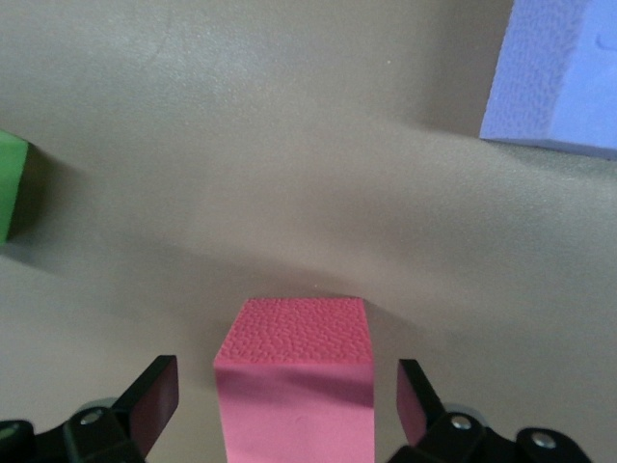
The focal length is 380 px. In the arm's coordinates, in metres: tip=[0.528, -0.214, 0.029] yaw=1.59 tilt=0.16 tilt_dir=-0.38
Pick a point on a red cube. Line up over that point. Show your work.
Red cube: pixel (294, 381)
Going straight down, the gripper lands at: (288, 377)
Offset right in the picture ≈ 0.005 m
Offset up in the picture ≈ 0.014 m
Picture right, in the arm's axes = (cos(yaw), sin(yaw)) = (cos(1.59), sin(1.59)) = (-0.019, 1.000)
Picture up, in the arm's axes = (-sin(yaw), cos(yaw)) = (-1.000, -0.019)
Move = offset right * picture right + offset up * picture up = 0.005 * (-0.019, 1.000) + 0.014 * (-1.000, -0.019) = (-0.014, 0.005) m
Goal = tip + move = (0.528, -0.214) + (-0.014, 0.005) = (0.514, -0.209) m
Distance to move = sqrt((-0.014)^2 + 0.005^2) = 0.015 m
Lined up before the move (within 0.02 m)? 0.015 < 0.02, so yes
